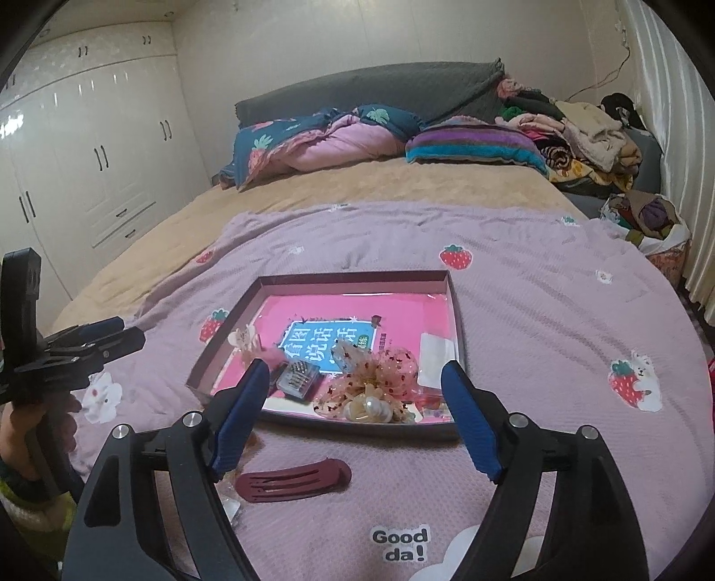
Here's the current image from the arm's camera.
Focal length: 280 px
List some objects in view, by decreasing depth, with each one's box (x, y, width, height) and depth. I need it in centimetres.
- grey headboard: [236, 59, 269, 67], 148.6 cm
- striped pillow: [406, 116, 142, 60], 95.6 cm
- shallow brown box: [186, 271, 280, 170], 29.5 cm
- maroon hair clip: [235, 459, 117, 44], 19.9 cm

